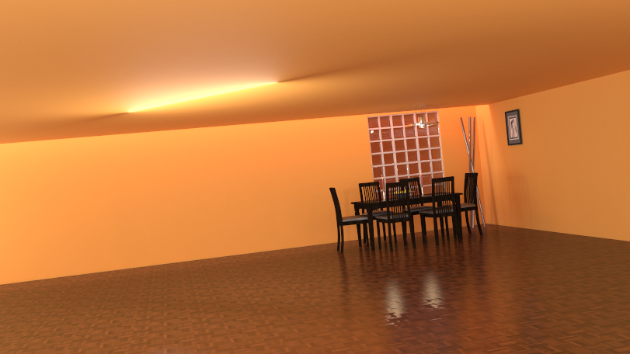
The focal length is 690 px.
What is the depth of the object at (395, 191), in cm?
870.4
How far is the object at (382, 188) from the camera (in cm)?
856.0
